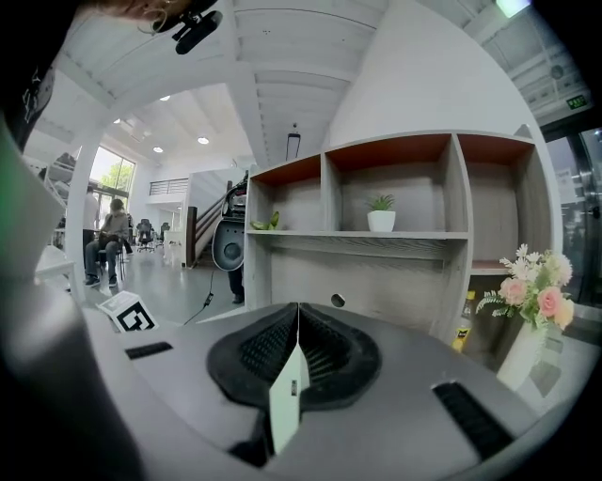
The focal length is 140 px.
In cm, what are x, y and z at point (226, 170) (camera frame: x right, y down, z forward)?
(-236.9, -206.9, 399.7)

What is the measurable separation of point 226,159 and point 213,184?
1.841 meters

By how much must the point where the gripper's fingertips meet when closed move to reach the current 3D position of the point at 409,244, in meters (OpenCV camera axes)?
(0.290, -0.028, 0.208)

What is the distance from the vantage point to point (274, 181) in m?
0.549

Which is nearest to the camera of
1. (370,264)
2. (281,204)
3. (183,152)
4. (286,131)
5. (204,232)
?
(370,264)

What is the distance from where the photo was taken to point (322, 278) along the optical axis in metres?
0.472

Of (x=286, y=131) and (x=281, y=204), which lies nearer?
(x=281, y=204)

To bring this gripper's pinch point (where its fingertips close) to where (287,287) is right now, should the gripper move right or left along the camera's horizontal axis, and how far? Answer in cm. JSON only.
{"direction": "left", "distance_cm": 4.7}

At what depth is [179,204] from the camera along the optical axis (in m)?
4.563

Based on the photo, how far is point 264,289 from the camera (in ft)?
1.896

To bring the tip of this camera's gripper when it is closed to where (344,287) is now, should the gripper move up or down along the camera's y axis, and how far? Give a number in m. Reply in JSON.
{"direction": "down", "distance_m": 0.116}

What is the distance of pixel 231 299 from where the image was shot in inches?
57.90

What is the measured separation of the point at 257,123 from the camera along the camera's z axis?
6.071 feet

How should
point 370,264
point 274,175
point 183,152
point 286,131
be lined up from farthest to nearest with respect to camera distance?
point 183,152
point 286,131
point 274,175
point 370,264

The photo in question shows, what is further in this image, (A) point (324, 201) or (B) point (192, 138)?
(B) point (192, 138)

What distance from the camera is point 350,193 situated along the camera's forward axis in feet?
1.400

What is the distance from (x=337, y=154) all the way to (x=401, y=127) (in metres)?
0.708

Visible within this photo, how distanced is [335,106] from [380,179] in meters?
2.059

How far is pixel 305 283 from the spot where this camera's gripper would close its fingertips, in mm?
424

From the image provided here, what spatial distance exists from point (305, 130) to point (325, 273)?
8.406 ft

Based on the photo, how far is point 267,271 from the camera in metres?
0.591

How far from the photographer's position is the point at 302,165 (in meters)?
0.408

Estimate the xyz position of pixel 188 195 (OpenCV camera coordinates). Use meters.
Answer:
(-2.336, -0.823, 2.456)

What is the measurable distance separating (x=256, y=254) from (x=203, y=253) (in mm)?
3170

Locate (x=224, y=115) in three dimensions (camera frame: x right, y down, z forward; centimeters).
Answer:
(-194.4, -307.7, 270.8)

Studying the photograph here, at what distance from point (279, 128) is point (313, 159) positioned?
2.390 meters

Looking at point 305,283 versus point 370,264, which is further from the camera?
point 305,283
